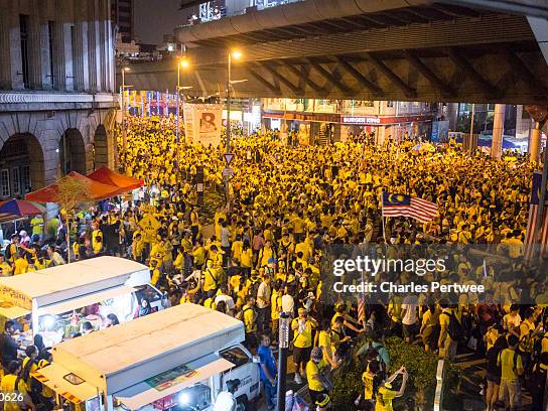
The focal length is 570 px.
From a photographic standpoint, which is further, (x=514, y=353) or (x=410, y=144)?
(x=410, y=144)

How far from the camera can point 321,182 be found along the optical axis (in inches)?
996

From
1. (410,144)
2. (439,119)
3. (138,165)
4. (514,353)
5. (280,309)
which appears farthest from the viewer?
(439,119)

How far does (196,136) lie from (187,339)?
15.5 meters

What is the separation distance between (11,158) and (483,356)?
1881cm

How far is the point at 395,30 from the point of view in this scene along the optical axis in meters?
16.9

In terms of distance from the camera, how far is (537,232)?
1428 cm

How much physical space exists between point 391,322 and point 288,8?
1226cm

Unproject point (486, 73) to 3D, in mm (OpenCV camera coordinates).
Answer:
(6100, -3812, 16494)

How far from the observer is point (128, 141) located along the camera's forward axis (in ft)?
148

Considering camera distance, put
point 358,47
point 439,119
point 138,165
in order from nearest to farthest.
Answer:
point 358,47, point 138,165, point 439,119

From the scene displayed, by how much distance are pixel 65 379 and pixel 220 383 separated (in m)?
2.39

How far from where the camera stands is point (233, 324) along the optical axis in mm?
9179

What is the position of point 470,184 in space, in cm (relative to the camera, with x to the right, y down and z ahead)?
(856, -90, 2492)

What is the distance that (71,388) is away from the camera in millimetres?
7712

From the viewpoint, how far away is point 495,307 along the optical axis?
11721 millimetres

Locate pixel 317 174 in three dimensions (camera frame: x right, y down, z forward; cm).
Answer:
(214, -150, 2788)

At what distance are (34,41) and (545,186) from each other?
19020mm

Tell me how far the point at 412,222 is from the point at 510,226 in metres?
3.00

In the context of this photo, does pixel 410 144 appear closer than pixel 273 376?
No

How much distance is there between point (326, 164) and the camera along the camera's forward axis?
3095 centimetres

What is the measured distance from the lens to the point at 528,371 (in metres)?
10.2
